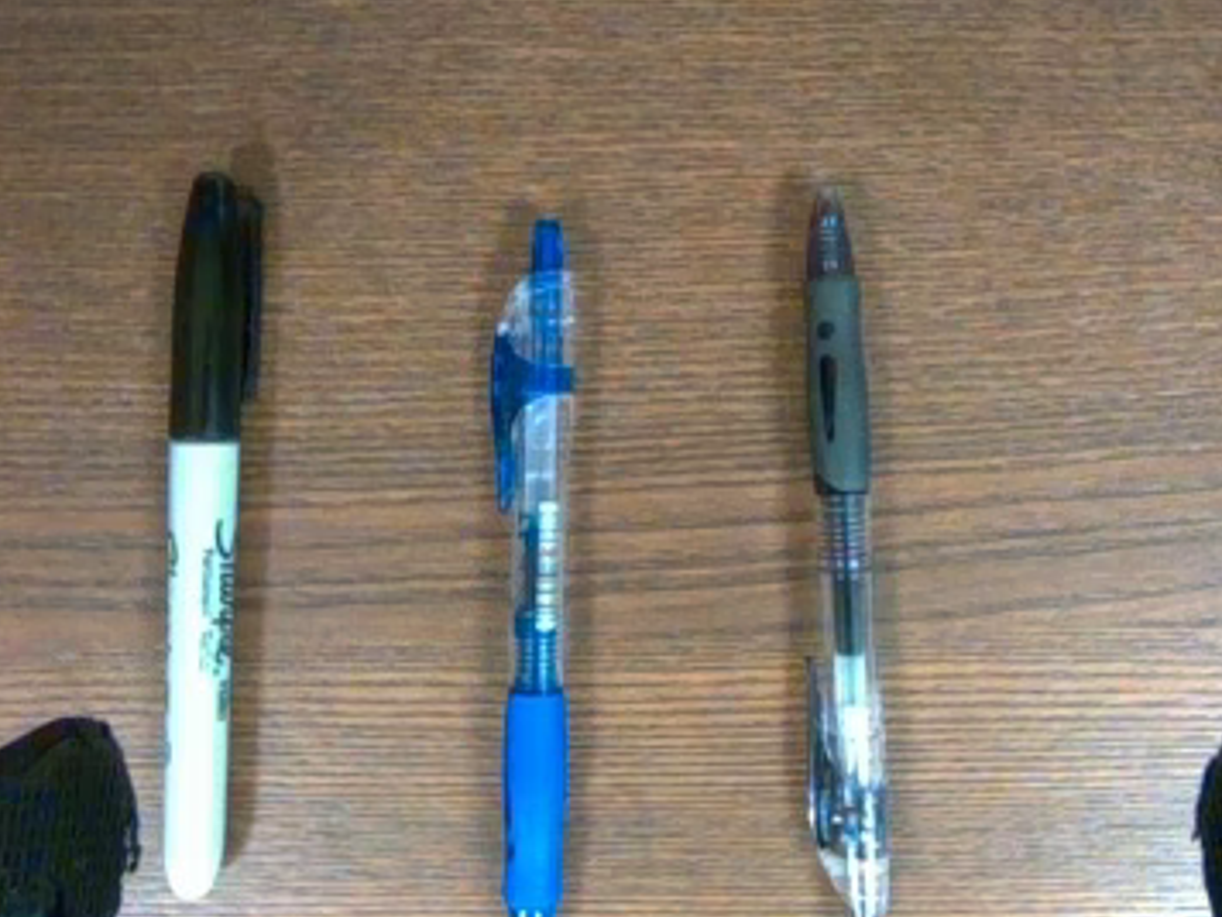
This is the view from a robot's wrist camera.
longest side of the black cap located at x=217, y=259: 2.0 inches
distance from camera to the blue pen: 8.2 inches
